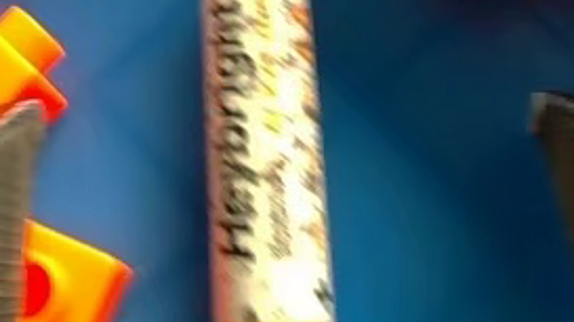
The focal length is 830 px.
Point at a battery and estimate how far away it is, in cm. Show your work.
Position in the image: (263, 169)
Edge pixels: (207, 150), (322, 146)
Size in the image = sqrt((322 - 207)^2 + (150 - 146)^2) = 115 px
Physical size: about 1.4 cm
Depth = focal length * physical size / size in the image = 830 * 1.4 / 115 = 10.1 cm
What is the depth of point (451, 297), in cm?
10.0
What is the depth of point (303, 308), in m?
0.092
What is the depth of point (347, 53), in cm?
11.3
